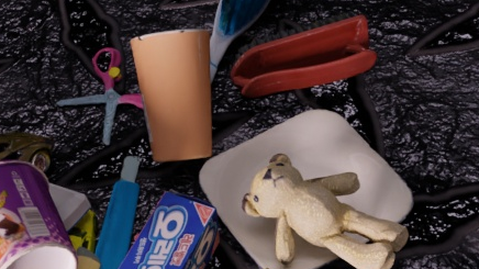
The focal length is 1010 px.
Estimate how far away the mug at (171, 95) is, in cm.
98.4
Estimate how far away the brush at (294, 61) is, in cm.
103.6
